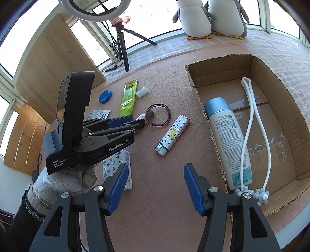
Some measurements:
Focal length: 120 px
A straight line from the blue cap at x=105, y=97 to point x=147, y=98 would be 15.6 cm long.
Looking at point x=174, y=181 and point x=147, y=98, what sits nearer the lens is point x=174, y=181.
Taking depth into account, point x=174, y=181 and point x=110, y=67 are 51.9 cm apart.
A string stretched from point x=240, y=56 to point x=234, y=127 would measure 15.8 cm.
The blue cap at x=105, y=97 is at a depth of 34.2 cm.
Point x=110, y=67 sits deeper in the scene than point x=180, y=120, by 23.9 cm.
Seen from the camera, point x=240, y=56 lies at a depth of 15.6 cm.
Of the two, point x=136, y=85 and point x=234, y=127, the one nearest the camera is point x=234, y=127.
